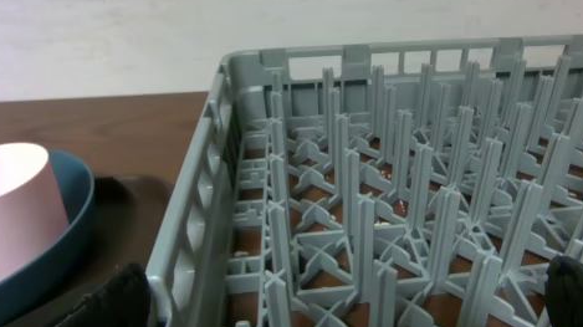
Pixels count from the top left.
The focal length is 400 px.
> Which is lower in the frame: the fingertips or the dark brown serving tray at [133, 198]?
The fingertips
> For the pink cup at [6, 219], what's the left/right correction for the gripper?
Left: 21.1 cm
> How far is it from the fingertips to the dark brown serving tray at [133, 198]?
Approximately 34.5 cm
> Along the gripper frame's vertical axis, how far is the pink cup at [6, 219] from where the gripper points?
Down: 7.6 cm
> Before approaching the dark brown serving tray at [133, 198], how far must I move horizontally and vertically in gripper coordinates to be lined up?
Left: 19.6 cm and down: 13.1 cm
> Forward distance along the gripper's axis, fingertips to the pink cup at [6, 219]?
Approximately 13.8 cm
